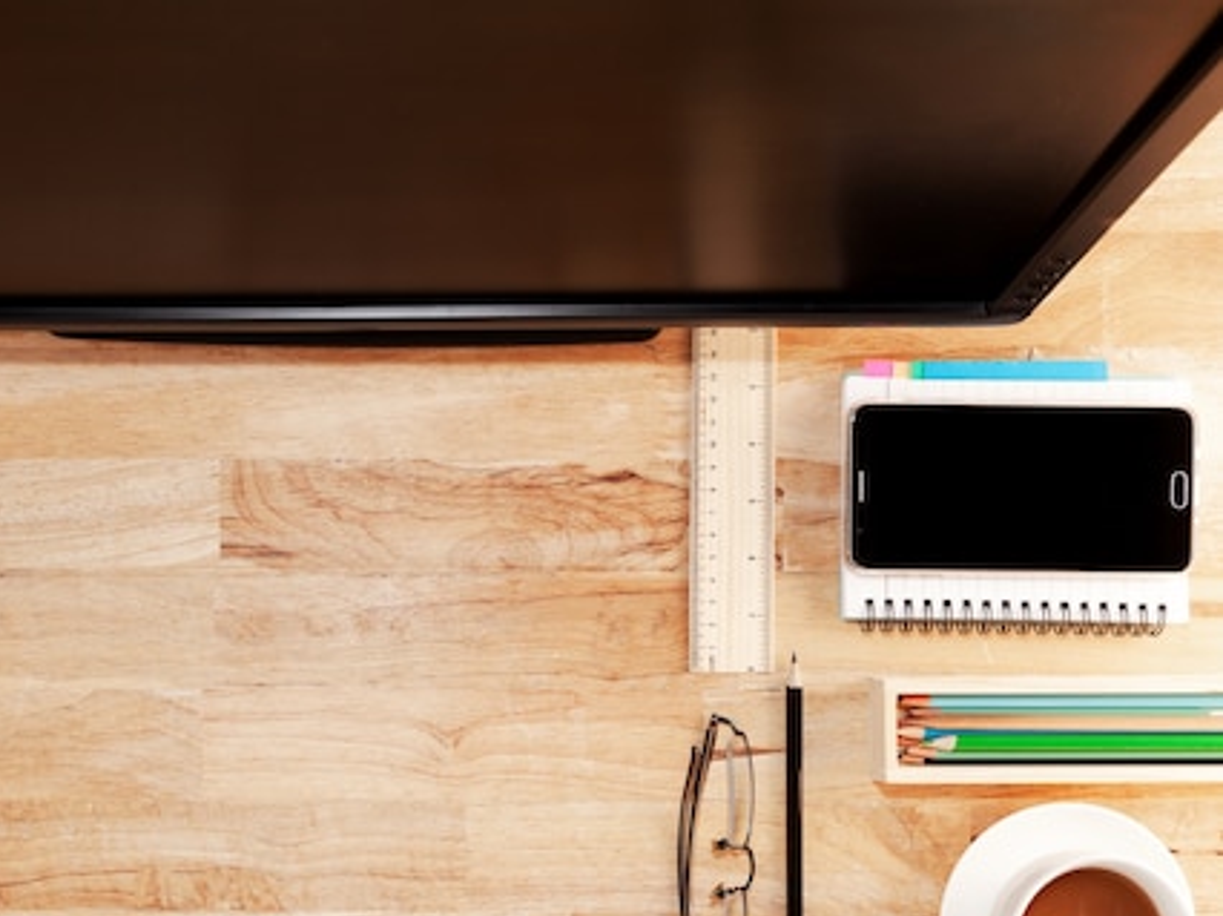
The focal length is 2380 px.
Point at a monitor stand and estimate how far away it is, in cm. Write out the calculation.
Location: (386, 340)
Edge pixels: (58, 334), (655, 334)
Size in pixels = 655 − 58 = 597 px
Actual size ≈ 25.7 cm
Distance from the camera = focal length × actual size / size in pixels = 2380 × 25.7 / 597 = 102.5 cm
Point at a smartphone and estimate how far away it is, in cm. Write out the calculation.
Location: (1020, 486)
Edge pixels: (848, 486), (1192, 489)
Size in pixels = √((1192 − 848)² + (489 − 486)²) = 344 px
Actual size ≈ 14.9 cm
Distance from the camera = focal length × actual size / size in pixels = 2380 × 14.9 / 344 = 103.1 cm
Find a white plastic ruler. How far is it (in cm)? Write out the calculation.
Location: (733, 501)
Edge pixels: (730, 670), (733, 328)
Size in pixels = √((733 − 730)² + (670 − 328)²) = 342 px
Actual size ≈ 15.2 cm
Distance from the camera = focal length × actual size / size in pixels = 2380 × 15.2 / 342 = 105.8 cm
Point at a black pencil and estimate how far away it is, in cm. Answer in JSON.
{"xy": [793, 860], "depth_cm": 105.5}
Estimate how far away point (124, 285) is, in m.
0.979
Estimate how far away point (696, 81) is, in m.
0.839
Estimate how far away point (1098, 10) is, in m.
0.793
